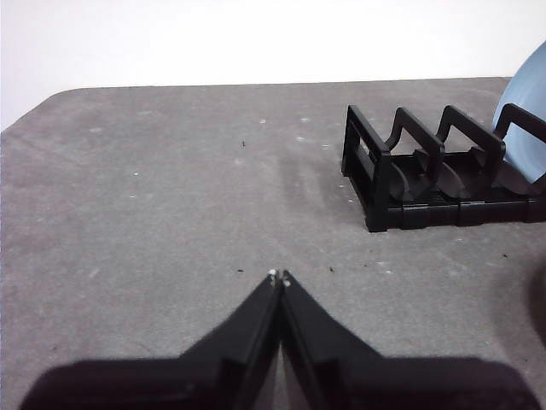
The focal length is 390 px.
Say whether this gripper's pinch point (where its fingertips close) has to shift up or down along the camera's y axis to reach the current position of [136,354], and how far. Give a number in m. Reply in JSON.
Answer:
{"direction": "down", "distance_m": 0.064}

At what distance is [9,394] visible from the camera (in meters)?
0.223

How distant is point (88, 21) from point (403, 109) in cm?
57.2

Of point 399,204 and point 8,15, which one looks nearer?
point 399,204

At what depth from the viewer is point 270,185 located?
0.423 metres

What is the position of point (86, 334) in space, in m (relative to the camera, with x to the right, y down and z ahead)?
(-0.128, 0.086, 0.259)

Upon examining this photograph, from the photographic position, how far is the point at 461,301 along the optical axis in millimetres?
282

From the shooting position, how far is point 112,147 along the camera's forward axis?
50.5 centimetres

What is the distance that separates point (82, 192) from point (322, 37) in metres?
0.506

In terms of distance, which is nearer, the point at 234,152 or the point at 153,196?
the point at 153,196

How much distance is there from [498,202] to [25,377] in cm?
38.6

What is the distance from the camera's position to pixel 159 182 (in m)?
0.428

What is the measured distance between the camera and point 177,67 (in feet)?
2.365

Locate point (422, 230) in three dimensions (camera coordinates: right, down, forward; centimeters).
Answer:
(13.0, 2.2, 35.3)

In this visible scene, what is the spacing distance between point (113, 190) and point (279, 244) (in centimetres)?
20.0

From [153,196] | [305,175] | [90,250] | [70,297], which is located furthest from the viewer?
[305,175]

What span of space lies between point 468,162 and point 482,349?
238mm

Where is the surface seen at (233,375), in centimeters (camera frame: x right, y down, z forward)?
(-0.7, 2.7, 6.3)

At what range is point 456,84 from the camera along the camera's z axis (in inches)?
28.69

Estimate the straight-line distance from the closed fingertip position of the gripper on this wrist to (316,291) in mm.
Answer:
173

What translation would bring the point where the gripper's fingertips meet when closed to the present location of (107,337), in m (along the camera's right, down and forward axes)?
(-0.114, 0.057, 0.133)

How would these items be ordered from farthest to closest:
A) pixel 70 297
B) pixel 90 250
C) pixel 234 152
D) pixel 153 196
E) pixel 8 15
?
pixel 8 15, pixel 234 152, pixel 153 196, pixel 90 250, pixel 70 297

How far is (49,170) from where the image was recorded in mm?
452

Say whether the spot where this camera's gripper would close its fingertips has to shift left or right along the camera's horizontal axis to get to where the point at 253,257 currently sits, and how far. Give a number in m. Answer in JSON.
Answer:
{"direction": "left", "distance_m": 0.023}

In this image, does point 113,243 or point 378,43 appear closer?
point 113,243

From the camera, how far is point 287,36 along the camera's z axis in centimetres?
70.4

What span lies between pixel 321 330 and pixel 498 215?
1.083 ft
